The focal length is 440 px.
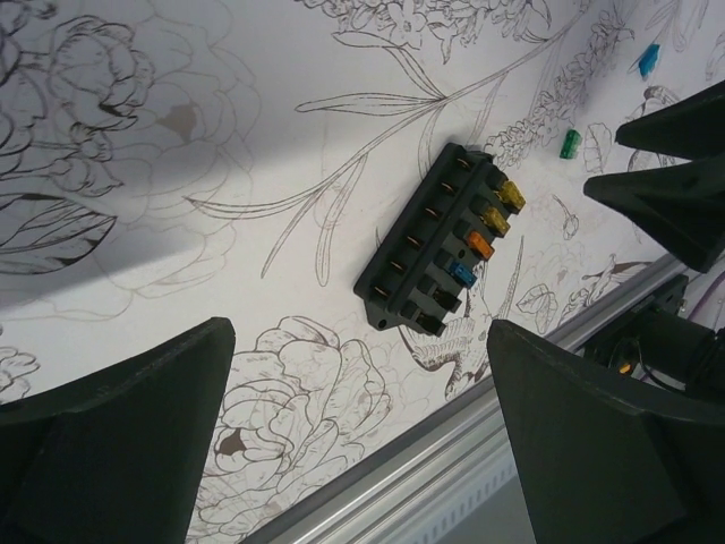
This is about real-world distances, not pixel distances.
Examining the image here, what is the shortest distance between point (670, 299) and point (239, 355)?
0.494 m

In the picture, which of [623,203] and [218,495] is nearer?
[218,495]

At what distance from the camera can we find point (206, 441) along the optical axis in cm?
12.8

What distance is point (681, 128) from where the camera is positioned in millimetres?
243

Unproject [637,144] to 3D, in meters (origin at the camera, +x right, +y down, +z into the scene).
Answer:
(0.170, -0.080, 0.273)

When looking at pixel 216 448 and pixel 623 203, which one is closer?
pixel 216 448

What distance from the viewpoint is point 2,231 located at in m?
0.137

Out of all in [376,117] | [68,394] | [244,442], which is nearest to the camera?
[68,394]

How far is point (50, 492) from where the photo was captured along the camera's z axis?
0.066 meters

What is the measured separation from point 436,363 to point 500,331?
16.8 cm

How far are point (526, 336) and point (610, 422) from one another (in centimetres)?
4.7

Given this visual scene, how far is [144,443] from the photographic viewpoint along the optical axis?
0.093 metres

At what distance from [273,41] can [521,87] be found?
0.152 m

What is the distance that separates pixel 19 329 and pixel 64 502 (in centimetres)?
10.8

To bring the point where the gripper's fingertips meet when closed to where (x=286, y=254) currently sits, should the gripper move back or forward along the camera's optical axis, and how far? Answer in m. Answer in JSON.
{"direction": "forward", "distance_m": 0.050}

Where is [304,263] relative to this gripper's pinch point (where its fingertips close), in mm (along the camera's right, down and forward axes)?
(-21, -23, 58)

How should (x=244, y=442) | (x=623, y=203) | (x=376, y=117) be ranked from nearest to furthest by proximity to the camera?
(x=376, y=117) < (x=244, y=442) < (x=623, y=203)

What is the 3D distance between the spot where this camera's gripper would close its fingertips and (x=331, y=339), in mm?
88

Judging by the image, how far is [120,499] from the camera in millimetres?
84

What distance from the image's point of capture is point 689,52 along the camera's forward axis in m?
0.347

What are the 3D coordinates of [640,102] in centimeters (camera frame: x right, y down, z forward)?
(21.0, -12.9, 33.2)

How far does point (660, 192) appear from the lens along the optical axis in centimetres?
22.4

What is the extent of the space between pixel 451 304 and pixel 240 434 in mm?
126

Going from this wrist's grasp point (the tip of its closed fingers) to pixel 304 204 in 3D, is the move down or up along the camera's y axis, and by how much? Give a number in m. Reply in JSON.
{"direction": "up", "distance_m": 0.048}

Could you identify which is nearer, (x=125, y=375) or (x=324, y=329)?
(x=125, y=375)

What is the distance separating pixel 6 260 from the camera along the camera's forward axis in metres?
0.140

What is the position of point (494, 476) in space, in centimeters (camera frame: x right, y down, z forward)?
(12.3, 19.1, 41.4)
